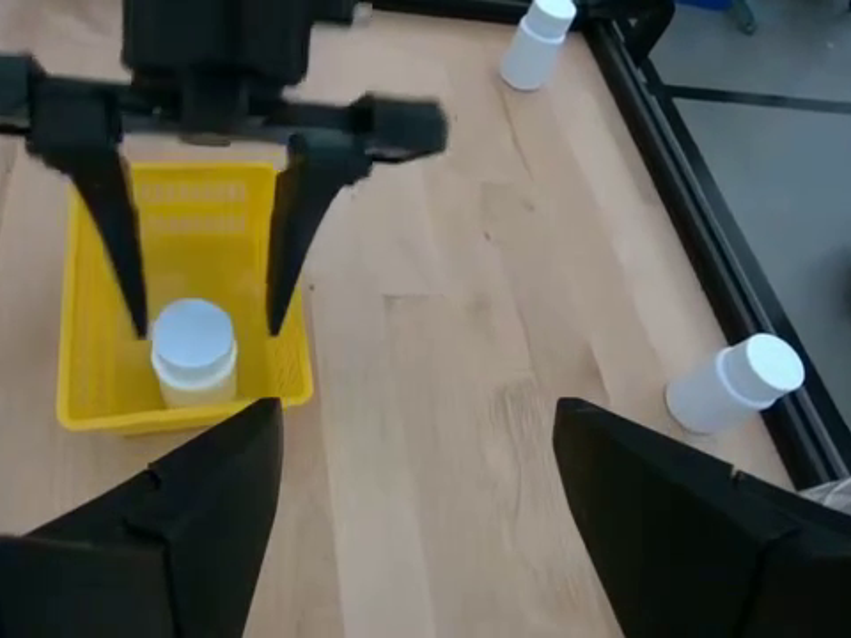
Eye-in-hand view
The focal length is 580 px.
Tell me which way, left or right, the TCP should go for the basket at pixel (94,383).
1. right
2. left
2.
By how much should the gripper move forward to bring its tips level with the basket?
1. 3.7 inches
2. 6.6 inches
2.
The white cap, left or right of the fingertips, and how much?
1. left by 3.3 inches
2. right by 3.3 inches
1.
